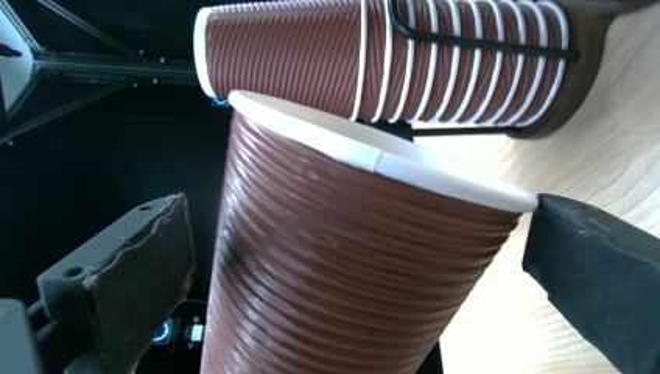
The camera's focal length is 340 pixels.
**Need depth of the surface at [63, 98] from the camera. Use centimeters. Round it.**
130 centimeters

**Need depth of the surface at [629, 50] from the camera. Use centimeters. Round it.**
18 centimeters

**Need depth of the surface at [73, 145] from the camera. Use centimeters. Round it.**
126 centimeters

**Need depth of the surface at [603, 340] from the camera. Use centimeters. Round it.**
7 centimeters

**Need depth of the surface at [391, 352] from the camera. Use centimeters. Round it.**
8 centimeters

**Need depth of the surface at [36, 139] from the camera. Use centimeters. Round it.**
124 centimeters

